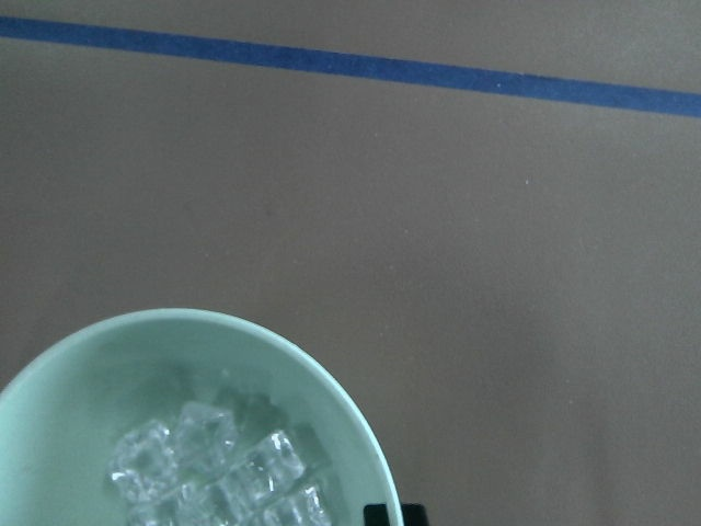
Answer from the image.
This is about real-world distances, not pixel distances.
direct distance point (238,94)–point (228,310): 92 millimeters
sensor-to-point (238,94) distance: 217 millimeters
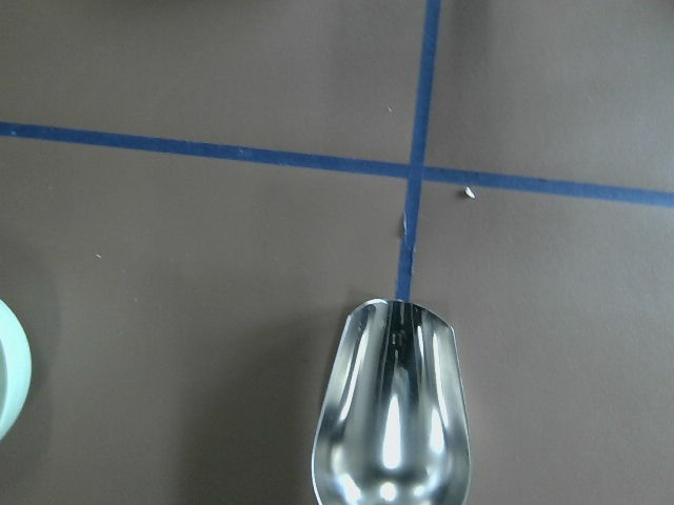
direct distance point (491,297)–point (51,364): 312 millimeters
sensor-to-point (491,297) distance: 337 millimeters
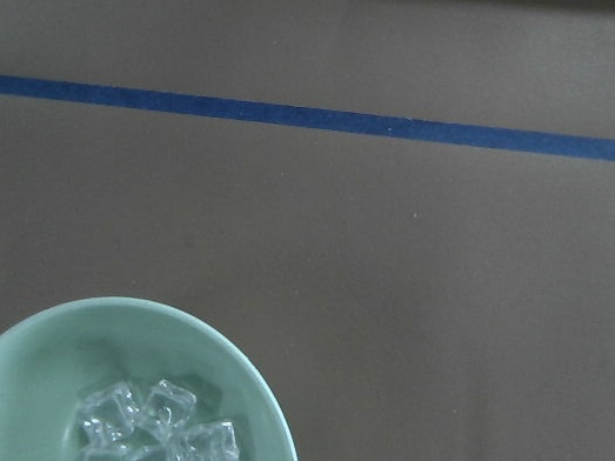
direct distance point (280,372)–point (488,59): 172 millimeters
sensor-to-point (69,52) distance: 271 millimeters
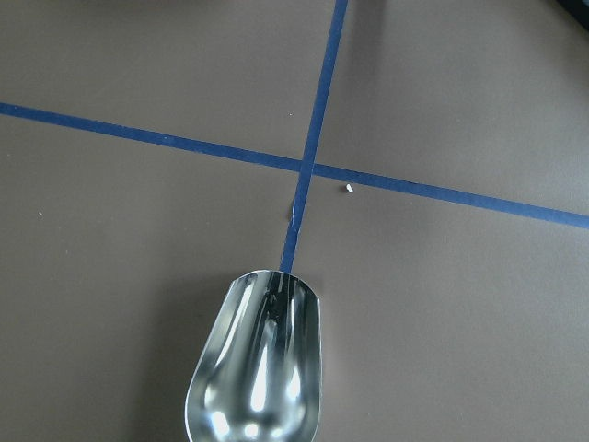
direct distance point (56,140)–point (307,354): 279 millimeters
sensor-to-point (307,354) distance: 332 millimeters
